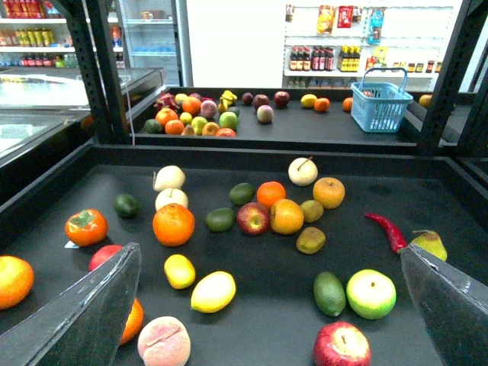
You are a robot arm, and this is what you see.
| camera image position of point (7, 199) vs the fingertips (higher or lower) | higher |
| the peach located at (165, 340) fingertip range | 17 in |
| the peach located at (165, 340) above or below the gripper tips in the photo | below |
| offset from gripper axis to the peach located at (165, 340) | left: 5 in / down: 14 in |
